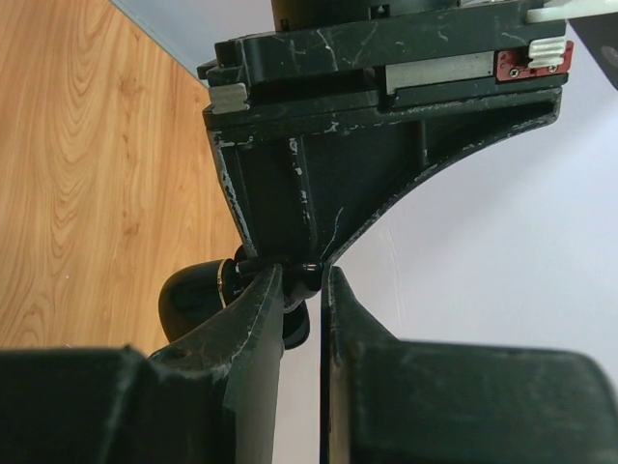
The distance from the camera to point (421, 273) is 55.6 cm.
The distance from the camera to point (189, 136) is 61.5 cm.
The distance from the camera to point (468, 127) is 12.1 cm.
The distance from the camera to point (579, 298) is 46.5 cm.
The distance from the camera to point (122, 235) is 46.5 cm.
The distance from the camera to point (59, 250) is 39.4 cm.
